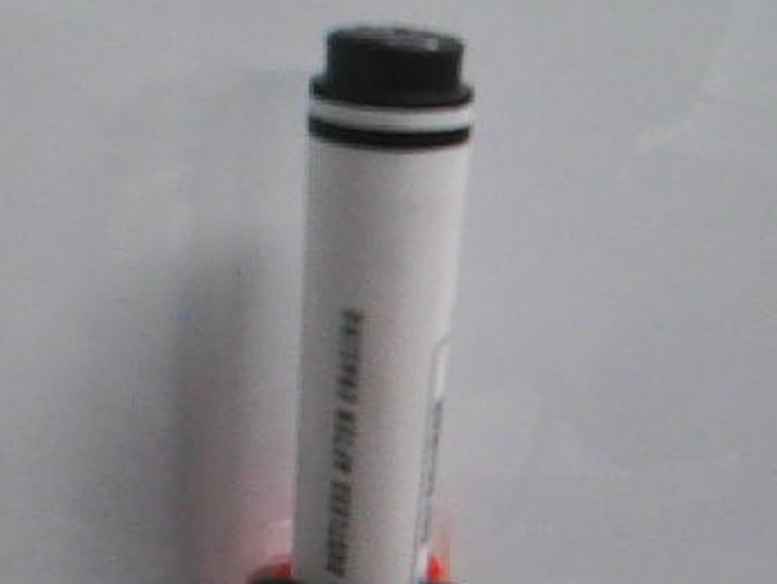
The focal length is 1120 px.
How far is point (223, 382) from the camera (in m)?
0.130
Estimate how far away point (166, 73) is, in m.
0.113
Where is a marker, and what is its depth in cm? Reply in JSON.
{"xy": [391, 98], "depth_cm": 9.3}
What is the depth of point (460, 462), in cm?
15.2
